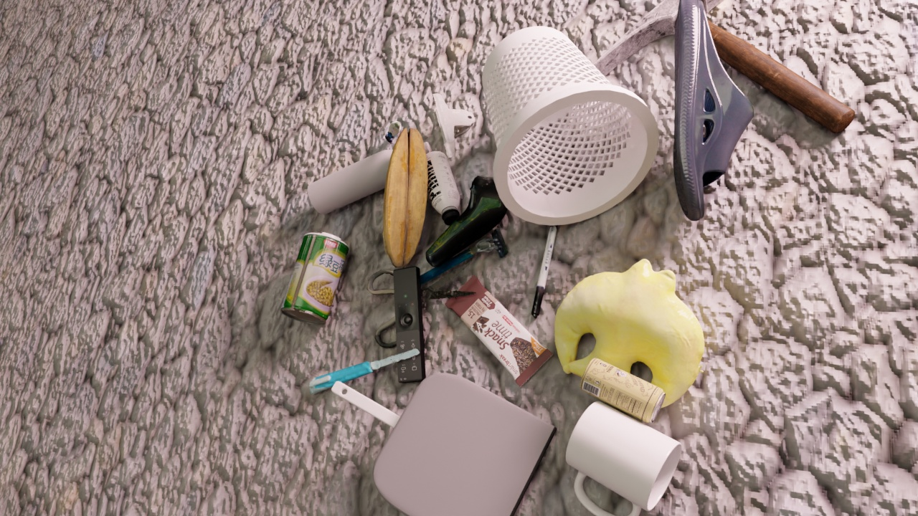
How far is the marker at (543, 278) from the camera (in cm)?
82.9
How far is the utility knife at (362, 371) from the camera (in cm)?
86.0
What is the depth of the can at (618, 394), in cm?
68.5
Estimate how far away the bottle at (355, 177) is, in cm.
98.7
